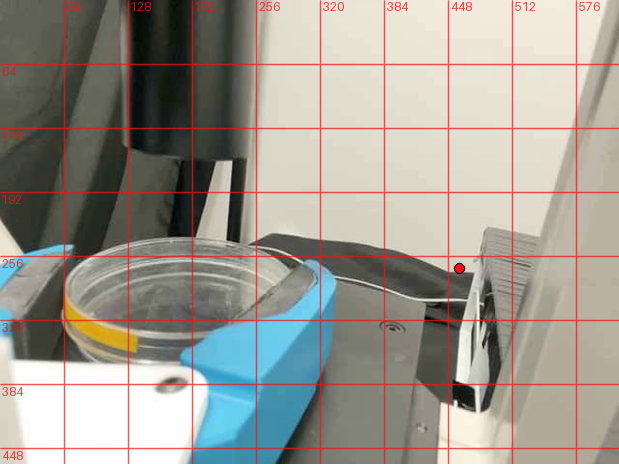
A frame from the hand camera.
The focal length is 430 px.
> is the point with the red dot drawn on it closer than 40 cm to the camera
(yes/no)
no
